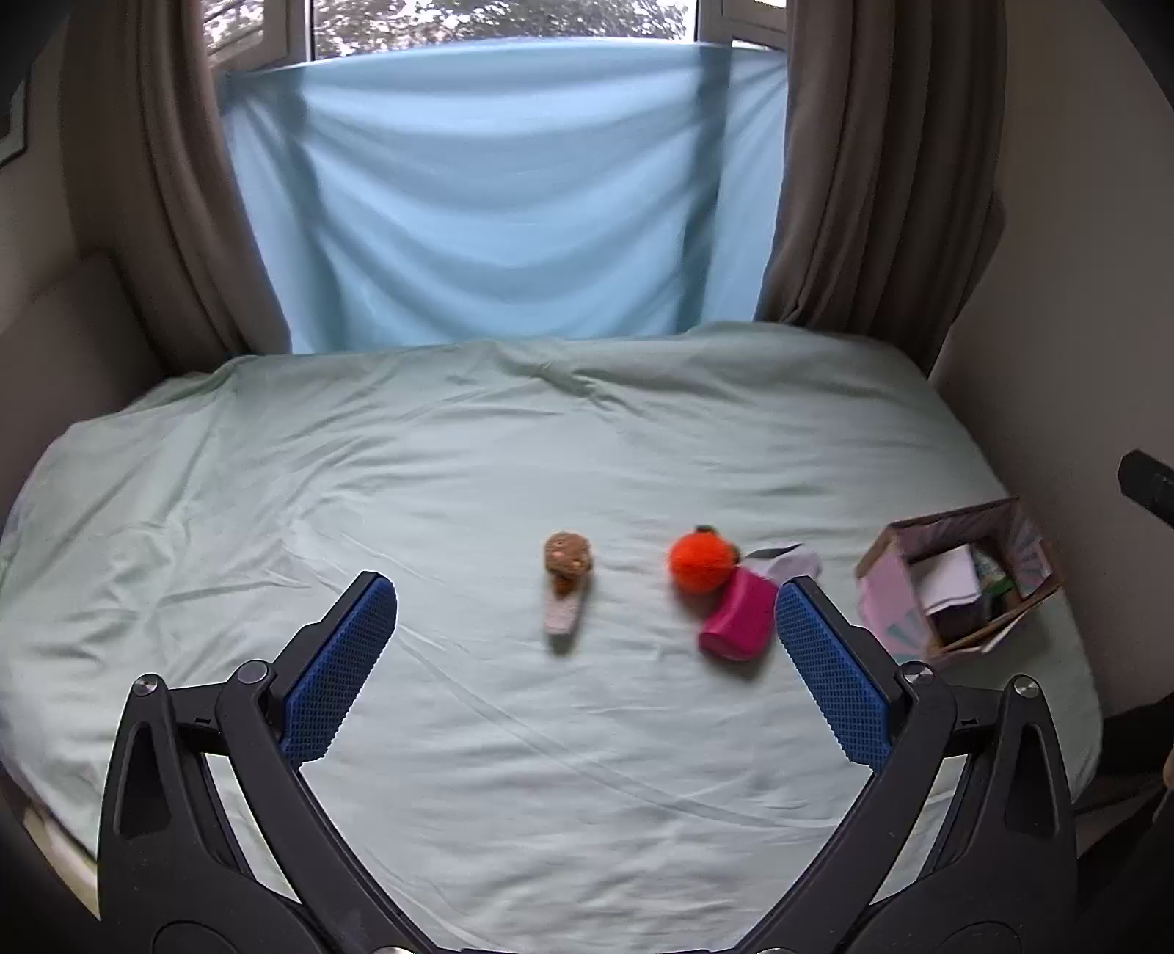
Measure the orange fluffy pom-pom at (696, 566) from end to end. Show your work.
Actual size ~ 7.4 cm
Opposite edges: (679, 587), (721, 536)
Size in pixels = sqrt((721 - 679)**2 + (587 - 536)**2) = 66 px
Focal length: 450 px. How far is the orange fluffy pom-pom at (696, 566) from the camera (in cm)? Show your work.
Distance from the camera = focal length * actual size / size in pixels = 450 * 7.4 / 66 = 50.5 cm
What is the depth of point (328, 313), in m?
0.997
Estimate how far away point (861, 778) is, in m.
0.322
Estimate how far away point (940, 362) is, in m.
0.901
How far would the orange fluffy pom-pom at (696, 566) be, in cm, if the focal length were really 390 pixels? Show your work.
Distance from the camera = focal length * actual size / size in pixels = 390 * 7.4 / 66 = 43.7 cm
